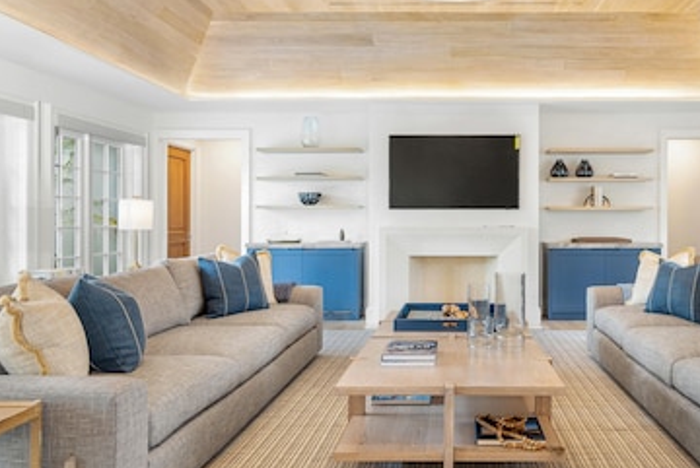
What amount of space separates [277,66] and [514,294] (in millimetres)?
3271

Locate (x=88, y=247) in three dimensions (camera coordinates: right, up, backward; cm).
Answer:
(-233, -11, -675)

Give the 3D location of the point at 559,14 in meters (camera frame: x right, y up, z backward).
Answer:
(1.79, 1.89, -5.70)

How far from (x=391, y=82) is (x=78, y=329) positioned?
4.40 metres

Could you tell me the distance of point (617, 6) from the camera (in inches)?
213

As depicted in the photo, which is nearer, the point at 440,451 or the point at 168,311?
the point at 440,451

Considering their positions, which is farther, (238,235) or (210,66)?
(238,235)

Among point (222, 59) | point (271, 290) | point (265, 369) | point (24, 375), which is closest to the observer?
point (24, 375)

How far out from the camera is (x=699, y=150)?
8727 millimetres

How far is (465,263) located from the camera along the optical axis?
725cm

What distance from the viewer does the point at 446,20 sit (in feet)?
19.5

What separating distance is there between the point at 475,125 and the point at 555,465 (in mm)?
4374

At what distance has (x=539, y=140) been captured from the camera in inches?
281

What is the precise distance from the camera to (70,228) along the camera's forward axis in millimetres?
6580

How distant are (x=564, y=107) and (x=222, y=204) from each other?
5.08 metres

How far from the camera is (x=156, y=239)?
26.2 feet

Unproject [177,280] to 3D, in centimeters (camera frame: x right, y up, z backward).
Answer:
(-110, -30, -479)

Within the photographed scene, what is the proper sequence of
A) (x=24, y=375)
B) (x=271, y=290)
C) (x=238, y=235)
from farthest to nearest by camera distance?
(x=238, y=235), (x=271, y=290), (x=24, y=375)

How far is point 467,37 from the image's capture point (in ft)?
20.0

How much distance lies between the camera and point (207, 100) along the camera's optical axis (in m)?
7.11

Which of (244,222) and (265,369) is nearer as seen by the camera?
(265,369)

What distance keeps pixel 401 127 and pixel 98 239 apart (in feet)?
10.2

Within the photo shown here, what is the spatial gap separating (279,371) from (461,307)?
143 cm
